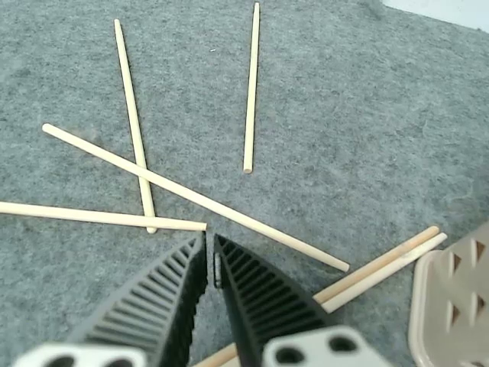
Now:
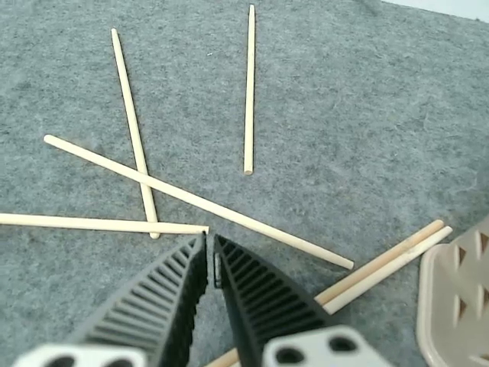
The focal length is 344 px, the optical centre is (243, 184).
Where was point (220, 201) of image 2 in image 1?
[218, 198]
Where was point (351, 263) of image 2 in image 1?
[347, 265]
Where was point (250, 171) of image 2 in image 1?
[249, 170]
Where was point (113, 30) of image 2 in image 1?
[116, 20]
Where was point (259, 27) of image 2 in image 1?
[263, 26]
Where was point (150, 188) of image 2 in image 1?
[149, 182]
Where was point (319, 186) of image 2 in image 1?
[318, 187]
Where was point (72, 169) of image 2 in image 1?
[70, 159]
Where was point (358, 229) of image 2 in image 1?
[354, 232]
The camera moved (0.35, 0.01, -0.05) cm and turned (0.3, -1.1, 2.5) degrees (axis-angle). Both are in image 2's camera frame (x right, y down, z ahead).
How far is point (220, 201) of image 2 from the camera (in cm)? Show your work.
Match in image 1: (218, 198)
Lens distortion: small
Without the rotation = (218, 198) rotated by (-0.3, 1.1, -2.5) degrees = (225, 201)
Parallax in x = 225 - 220 = 5 px, too small to triangulate
Depth by eye ≈ 20.6 cm
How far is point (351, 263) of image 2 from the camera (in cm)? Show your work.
Match in image 1: (347, 265)
Lens distortion: small
Without the rotation = (347, 265) rotated by (-0.3, 1.1, -2.5) degrees = (358, 263)
Parallax in x = 358 - 351 = 7 px, too small to triangulate
Depth by eye ≈ 19.1 cm
